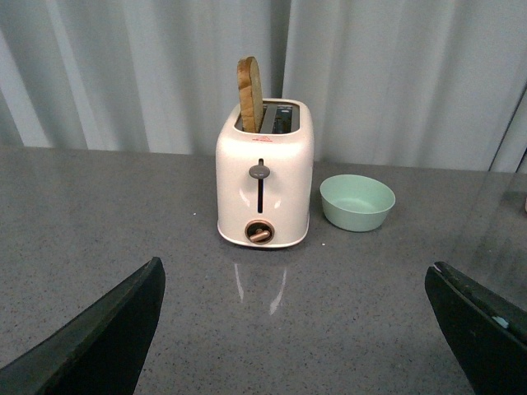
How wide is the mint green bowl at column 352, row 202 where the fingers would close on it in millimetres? 114
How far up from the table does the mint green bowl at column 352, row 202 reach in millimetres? 48
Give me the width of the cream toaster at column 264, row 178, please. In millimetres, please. 119
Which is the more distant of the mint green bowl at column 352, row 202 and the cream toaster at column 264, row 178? mint green bowl
